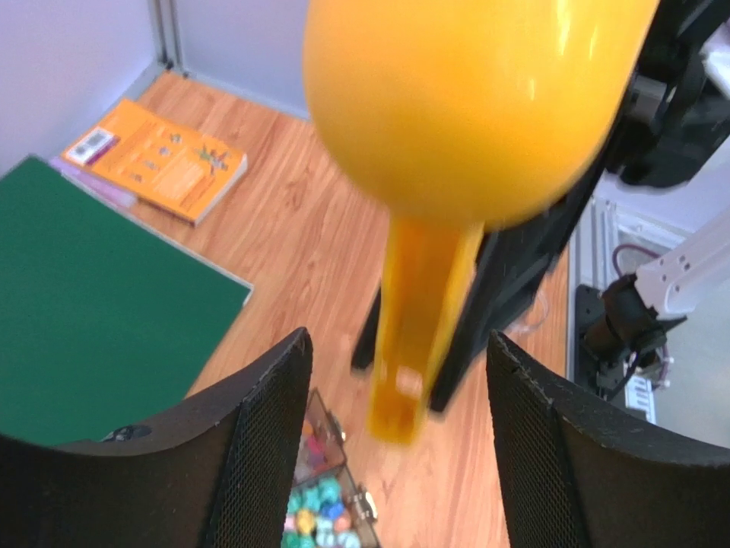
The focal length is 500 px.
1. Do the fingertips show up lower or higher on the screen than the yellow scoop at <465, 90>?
The fingertips are lower in the 2D image.
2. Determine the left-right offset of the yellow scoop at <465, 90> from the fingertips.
Just about 0.013 meters right.
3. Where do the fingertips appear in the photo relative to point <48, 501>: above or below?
The fingertips appear above point <48, 501> in the photo.
